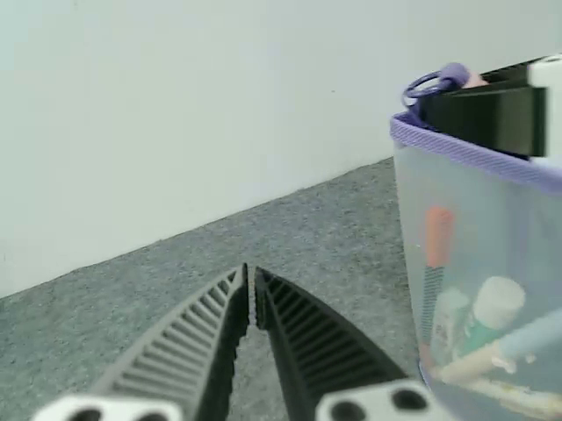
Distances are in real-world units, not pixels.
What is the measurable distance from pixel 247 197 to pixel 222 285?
48.5cm

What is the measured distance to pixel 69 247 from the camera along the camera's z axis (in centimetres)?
53.1

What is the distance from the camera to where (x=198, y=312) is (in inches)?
4.16

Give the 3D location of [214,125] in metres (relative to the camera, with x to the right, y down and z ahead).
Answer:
(-0.077, -0.104, 0.515)

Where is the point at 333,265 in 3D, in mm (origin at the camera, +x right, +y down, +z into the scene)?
(69, 68, 467)

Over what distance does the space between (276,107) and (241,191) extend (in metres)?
0.14

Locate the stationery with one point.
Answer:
[470,337]

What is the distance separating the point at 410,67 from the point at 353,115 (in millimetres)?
111

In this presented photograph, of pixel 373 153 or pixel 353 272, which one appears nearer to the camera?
pixel 353 272

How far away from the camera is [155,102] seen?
0.47 meters

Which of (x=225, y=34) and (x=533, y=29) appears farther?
(x=533, y=29)

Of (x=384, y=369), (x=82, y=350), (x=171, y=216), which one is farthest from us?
(x=171, y=216)

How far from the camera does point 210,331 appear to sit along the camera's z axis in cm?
9.6

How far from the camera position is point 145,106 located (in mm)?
466

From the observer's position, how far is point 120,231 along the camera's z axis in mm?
545

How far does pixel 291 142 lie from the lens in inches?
22.85

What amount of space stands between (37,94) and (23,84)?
0.60 inches

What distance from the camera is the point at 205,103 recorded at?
493mm
